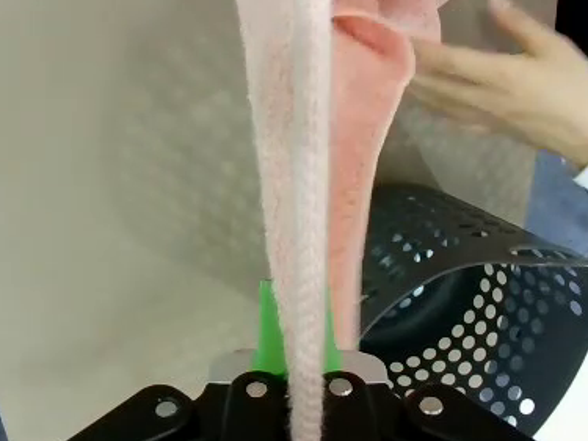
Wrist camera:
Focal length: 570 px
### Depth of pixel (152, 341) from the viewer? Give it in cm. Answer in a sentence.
Relative to the camera, pixel (152, 341) sits at a depth of 55.6 centimetres.

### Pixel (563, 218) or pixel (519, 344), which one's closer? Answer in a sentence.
Looking at pixel (519, 344) and pixel (563, 218), the camera sits closer to pixel (519, 344).

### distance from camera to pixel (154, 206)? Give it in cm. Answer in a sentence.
The photo places pixel (154, 206) at a depth of 49.9 centimetres.

